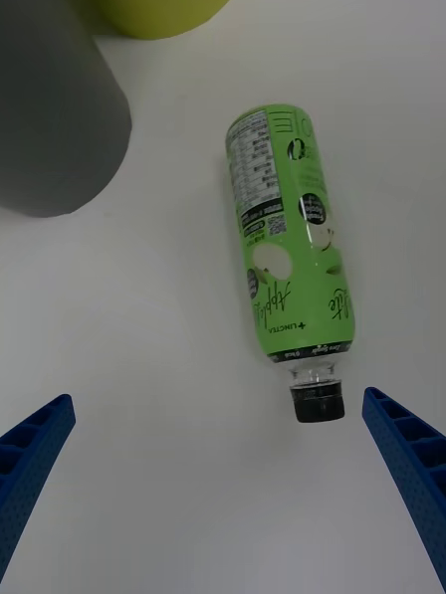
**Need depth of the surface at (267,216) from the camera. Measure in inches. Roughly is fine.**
10 in

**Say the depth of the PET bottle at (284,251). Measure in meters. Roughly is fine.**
0.23 m

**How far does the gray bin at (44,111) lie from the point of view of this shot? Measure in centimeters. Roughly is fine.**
25 cm

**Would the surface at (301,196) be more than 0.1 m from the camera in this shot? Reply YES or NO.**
YES

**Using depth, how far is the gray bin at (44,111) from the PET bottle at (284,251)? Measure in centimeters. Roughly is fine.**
18 cm

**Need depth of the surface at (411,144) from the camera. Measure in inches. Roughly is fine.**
11 in

